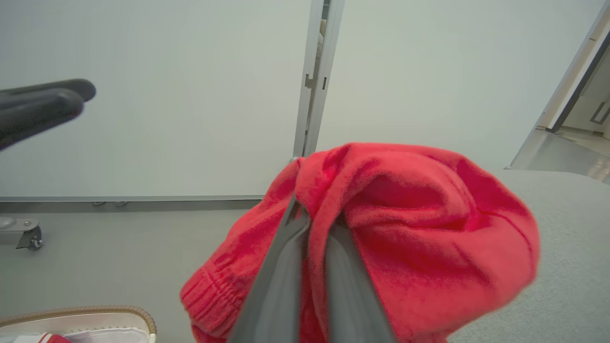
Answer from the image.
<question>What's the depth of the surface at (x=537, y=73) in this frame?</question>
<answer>80.2 cm</answer>
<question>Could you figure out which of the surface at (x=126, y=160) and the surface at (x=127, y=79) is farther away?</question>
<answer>The surface at (x=126, y=160)</answer>
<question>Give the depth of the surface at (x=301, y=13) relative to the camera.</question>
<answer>59.1 cm</answer>
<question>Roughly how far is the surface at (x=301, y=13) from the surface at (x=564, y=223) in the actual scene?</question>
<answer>71.8 cm</answer>
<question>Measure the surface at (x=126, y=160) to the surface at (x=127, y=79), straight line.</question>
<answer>23.6 cm</answer>
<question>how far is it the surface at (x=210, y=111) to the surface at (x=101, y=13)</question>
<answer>30.8 cm</answer>
